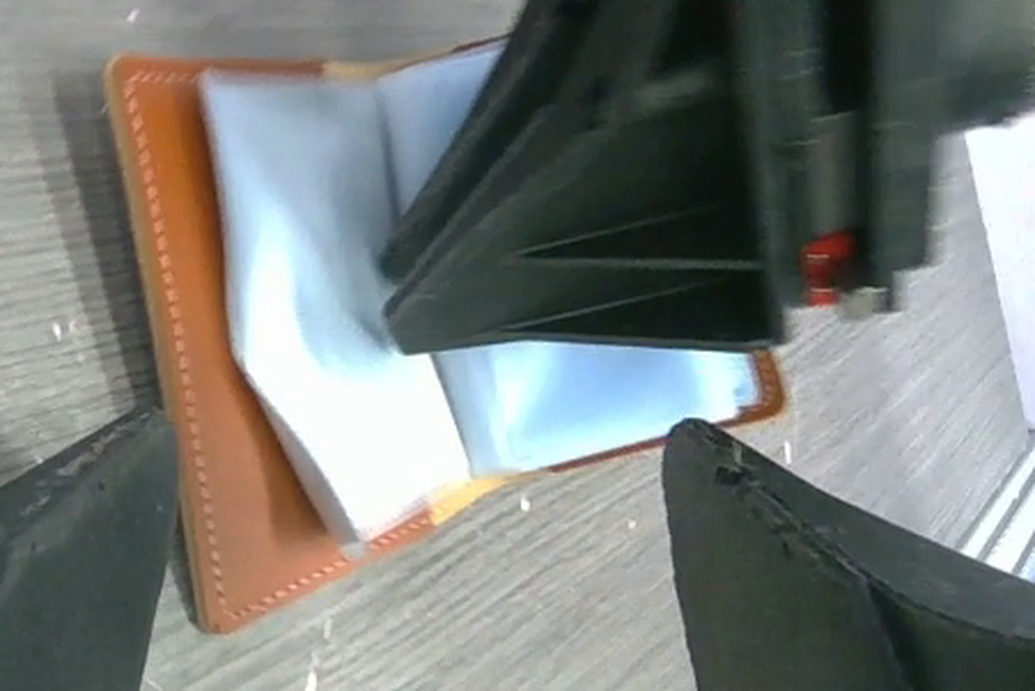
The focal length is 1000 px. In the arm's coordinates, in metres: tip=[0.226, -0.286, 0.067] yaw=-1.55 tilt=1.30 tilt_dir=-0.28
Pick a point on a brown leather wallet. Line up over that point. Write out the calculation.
Brown leather wallet: at (267, 556)
Going straight down, the gripper lands at: (229, 470)
Error right in the image ≈ 0.012 m
Error up in the image ≈ -0.015 m
Image right, in the arm's axes = (cos(yaw), sin(yaw)) = (cos(-1.55), sin(-1.55)) = (0.021, -1.000)
Image up, in the arm's axes = (-sin(yaw), cos(yaw)) = (1.000, 0.021)
Move = error right × image right + error up × image up = 0.012 × (0.021, -1.000) + (-0.015) × (1.000, 0.021) = (-0.015, -0.012) m
Goal = tip + move = (0.226, -0.286) + (-0.015, -0.012) = (0.211, -0.298) m
Distance to move = √((-0.015)² + (-0.012)²) = 0.019 m
Lined up to begin with (within 0.02 m)? 0.019 < 0.02, so yes
